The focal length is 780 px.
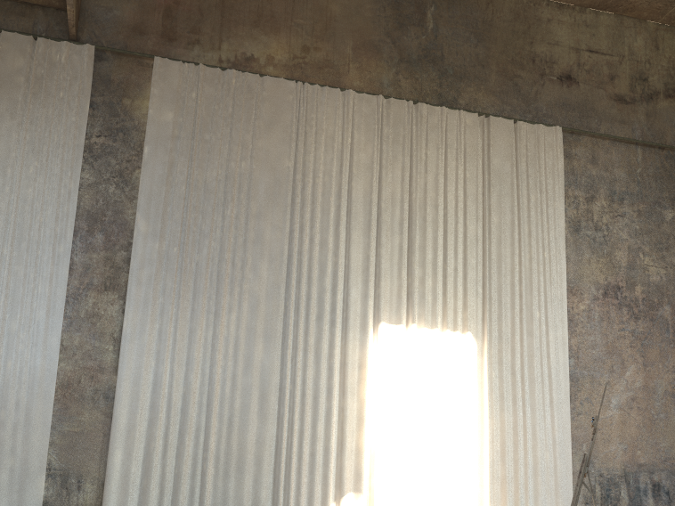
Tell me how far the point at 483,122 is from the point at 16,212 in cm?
845

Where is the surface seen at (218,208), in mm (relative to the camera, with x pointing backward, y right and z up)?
(-13121, -1978, 722)

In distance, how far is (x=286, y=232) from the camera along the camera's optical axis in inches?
523

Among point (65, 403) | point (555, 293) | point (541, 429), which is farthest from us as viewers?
point (555, 293)

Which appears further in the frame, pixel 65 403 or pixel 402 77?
pixel 402 77

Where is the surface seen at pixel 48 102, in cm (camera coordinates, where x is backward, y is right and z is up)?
(-1290, -470, 244)

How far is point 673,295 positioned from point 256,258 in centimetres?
808

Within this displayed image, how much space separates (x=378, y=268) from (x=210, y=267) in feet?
9.43

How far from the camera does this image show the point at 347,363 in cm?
1278

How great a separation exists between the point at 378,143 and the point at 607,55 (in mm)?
5593

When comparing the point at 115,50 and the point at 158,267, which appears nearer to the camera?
the point at 158,267

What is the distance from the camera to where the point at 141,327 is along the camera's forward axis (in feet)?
39.6

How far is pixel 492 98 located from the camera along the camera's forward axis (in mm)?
15563

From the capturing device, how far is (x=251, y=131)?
1375 centimetres

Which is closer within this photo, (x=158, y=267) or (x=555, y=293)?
(x=158, y=267)

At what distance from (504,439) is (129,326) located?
649 cm

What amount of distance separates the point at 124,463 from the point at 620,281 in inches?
378

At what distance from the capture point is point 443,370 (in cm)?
1328

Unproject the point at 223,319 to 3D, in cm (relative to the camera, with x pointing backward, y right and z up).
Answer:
(-1245, -183, -106)

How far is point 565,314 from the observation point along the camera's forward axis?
46.9ft

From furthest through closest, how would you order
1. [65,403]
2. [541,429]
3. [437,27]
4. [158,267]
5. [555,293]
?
[437,27], [555,293], [541,429], [158,267], [65,403]

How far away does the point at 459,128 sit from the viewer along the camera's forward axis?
14938 millimetres

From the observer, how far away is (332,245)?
13.5 metres
